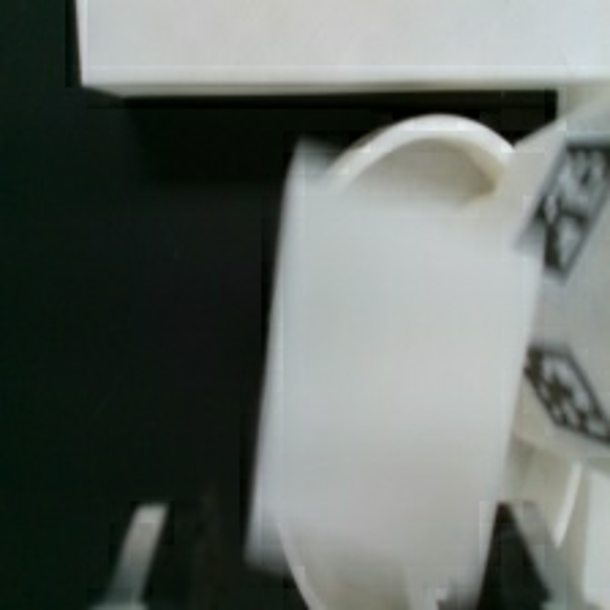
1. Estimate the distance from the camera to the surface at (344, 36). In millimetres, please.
118 mm
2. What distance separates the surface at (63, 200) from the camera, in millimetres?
148 mm
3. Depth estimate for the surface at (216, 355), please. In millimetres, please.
156 mm
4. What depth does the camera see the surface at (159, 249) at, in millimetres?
151 mm
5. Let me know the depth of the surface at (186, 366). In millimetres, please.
156 mm
